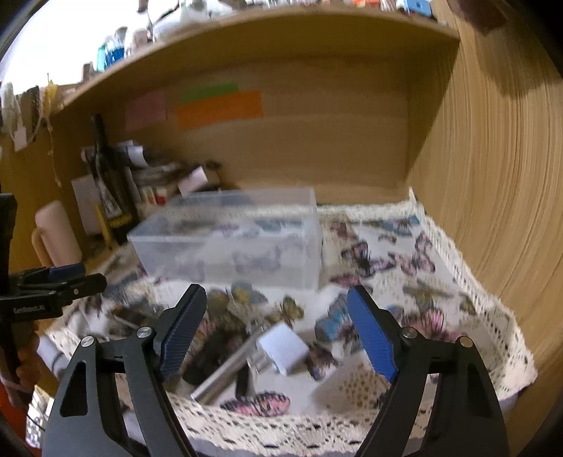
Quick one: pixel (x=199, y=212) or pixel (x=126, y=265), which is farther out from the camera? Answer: pixel (x=199, y=212)
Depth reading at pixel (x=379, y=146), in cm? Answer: approximately 40.8 centimeters
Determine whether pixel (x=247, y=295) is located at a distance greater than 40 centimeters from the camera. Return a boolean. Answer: false
